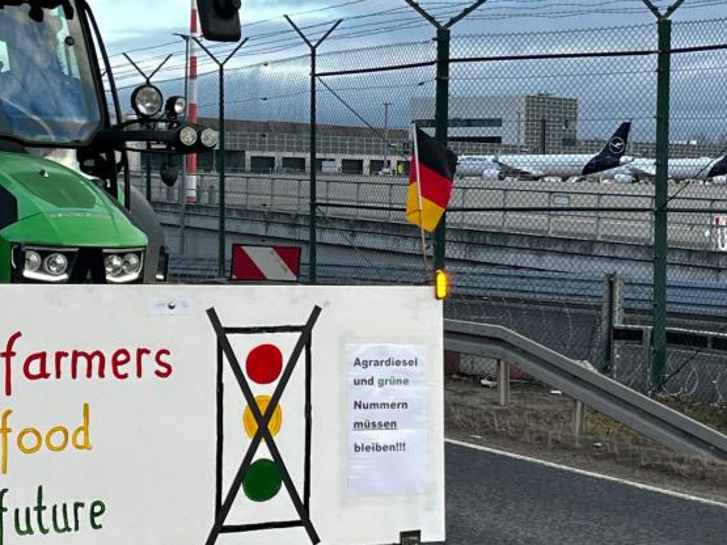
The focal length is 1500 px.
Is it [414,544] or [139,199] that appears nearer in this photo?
[414,544]

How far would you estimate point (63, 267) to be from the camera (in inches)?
213

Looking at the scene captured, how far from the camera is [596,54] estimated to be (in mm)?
13405

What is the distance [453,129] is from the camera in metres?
14.7

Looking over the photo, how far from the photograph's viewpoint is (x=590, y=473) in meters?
9.88

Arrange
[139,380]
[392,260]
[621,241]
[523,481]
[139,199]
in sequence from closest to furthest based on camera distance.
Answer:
[139,380]
[139,199]
[523,481]
[392,260]
[621,241]

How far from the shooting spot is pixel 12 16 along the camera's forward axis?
272 inches

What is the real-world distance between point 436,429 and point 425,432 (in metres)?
0.08

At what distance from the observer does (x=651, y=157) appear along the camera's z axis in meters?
13.6

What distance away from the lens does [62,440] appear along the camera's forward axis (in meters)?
4.90

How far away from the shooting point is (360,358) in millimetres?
5355

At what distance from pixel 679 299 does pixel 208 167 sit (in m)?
14.5

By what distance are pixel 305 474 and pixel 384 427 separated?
35 centimetres

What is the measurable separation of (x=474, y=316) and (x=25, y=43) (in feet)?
30.4

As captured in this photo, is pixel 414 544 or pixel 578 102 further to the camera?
pixel 578 102

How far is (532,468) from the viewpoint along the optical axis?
9949 millimetres

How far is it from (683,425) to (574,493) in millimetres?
1453

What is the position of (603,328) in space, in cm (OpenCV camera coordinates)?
(215, 50, 1359)

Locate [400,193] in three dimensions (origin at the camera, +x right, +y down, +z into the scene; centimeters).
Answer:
(62, -134, 2548)

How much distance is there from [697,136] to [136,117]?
7117 mm

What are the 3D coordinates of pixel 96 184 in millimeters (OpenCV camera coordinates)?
(-1129, -374, 6307)

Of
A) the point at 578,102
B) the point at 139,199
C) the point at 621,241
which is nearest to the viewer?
the point at 139,199

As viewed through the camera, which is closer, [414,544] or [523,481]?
[414,544]
